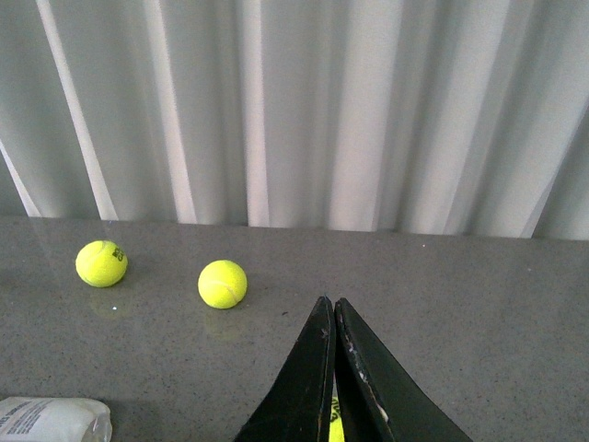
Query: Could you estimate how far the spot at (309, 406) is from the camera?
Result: 2.5 in
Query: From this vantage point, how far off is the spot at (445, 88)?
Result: 23.0 in
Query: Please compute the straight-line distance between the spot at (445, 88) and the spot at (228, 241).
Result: 17.7 in
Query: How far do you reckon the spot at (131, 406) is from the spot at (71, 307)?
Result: 8.1 in
